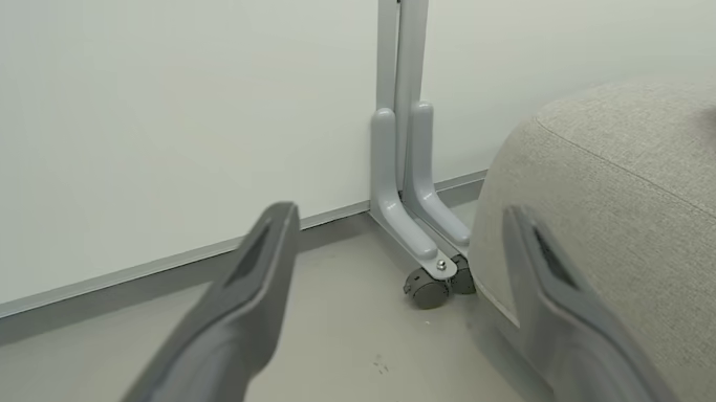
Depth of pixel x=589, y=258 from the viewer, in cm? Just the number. 45.2
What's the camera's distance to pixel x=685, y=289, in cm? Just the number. 38.1
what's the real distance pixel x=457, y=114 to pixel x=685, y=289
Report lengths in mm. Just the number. 513
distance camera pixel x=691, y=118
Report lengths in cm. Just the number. 46.3
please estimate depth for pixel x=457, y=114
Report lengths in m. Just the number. 0.839
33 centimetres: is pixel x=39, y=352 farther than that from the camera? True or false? true
